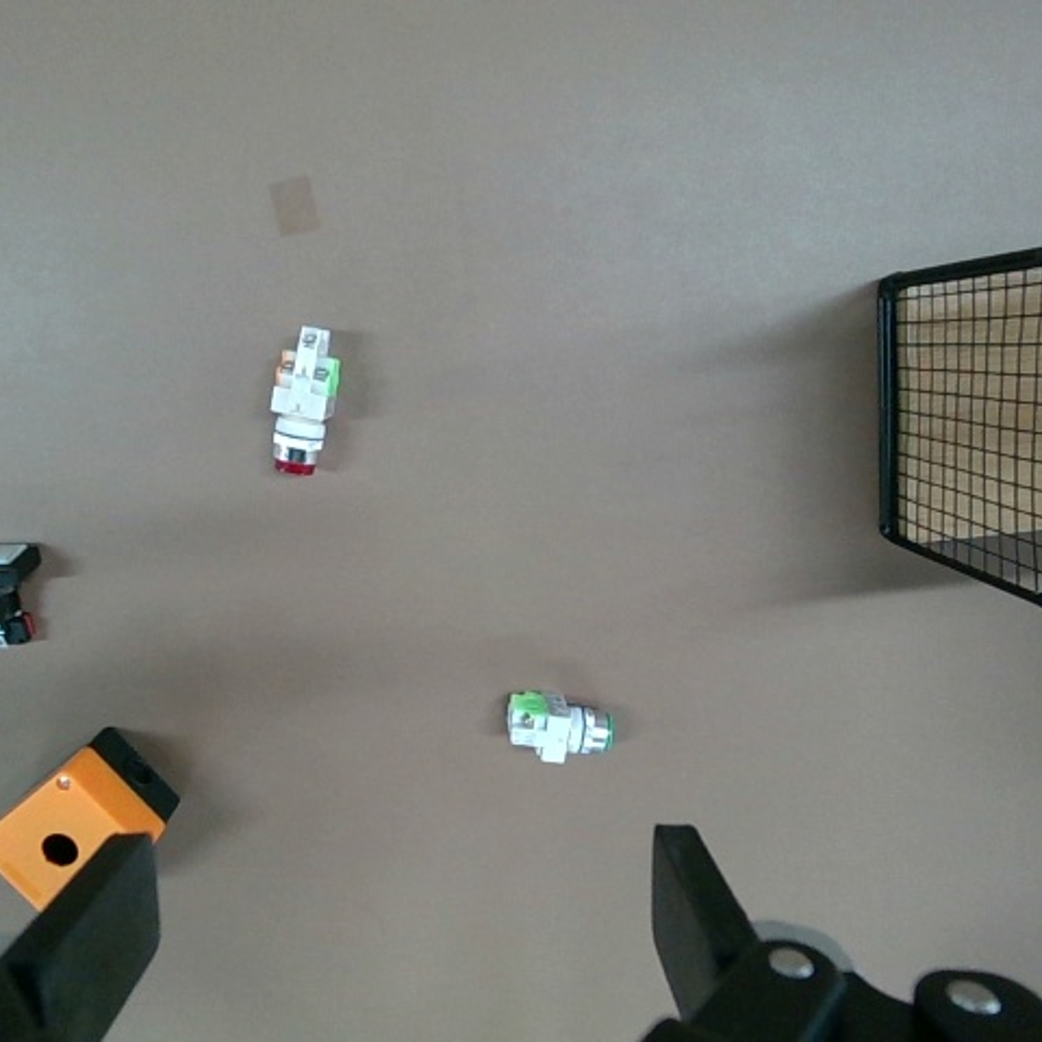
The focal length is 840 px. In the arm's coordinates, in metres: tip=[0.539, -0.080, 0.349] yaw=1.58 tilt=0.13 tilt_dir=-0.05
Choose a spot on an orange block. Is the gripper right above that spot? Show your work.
Orange block: at (72, 808)
Where the gripper would land: (450, 505)
Offset right in the image ~ -0.223 m
Offset up in the image ~ -0.164 m
Image right, in the arm's axes = (cos(yaw), sin(yaw)) = (cos(1.58), sin(1.58)) = (-0.009, 1.000)
Image up, in the arm's axes = (-sin(yaw), cos(yaw)) = (-1.000, -0.009)
Move = offset right * image right + offset up * image up = -0.223 * (-0.009, 1.000) + (-0.164) * (-1.000, -0.009) = (0.166, -0.222) m
New position = tip + move = (0.539, -0.080) + (0.166, -0.222) = (0.705, -0.302) m
Distance to move = sqrt(0.166**2 + (-0.222)**2) = 0.277 m
Lined up (within 0.02 m)? 0.277 >= 0.02, so no
